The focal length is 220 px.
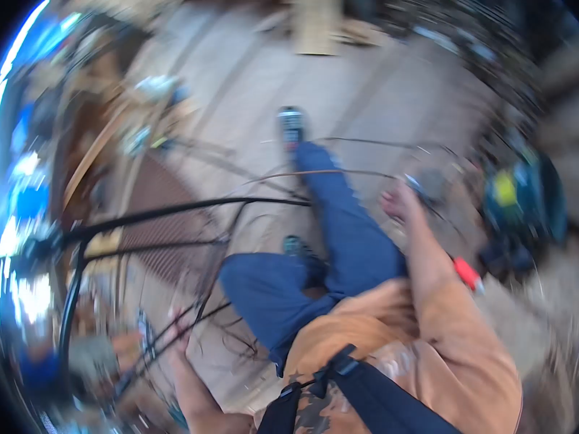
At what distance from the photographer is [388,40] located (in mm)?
661

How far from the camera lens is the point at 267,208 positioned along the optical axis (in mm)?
944

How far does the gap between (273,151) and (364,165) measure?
0.35 m

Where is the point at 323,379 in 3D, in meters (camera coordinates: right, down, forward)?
(0.044, 0.226, 0.247)

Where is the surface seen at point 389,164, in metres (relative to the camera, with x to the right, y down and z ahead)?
(0.367, -0.195, 0.746)

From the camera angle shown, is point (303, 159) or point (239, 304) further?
point (303, 159)

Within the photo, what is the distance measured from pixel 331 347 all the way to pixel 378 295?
0.15m

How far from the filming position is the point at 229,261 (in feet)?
1.68

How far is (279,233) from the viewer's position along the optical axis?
3.034ft

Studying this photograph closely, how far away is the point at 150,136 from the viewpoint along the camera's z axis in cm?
91.2

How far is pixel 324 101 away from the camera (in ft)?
2.57

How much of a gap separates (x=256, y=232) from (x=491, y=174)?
1.12m

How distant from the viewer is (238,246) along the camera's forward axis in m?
1.02

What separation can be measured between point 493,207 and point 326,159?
684 mm

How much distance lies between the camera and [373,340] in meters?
0.30

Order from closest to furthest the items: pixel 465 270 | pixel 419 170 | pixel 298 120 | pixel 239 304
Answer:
pixel 239 304, pixel 465 270, pixel 419 170, pixel 298 120

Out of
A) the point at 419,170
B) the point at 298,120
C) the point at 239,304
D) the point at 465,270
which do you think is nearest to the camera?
the point at 239,304

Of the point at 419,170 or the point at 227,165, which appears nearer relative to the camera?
the point at 419,170

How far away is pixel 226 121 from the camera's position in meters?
0.99

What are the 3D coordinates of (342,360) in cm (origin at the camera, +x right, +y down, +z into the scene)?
(7.4, 20.6, 26.5)

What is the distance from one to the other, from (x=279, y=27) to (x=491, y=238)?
129.6 centimetres

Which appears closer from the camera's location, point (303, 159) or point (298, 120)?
point (303, 159)

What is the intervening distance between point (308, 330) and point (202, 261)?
0.30m
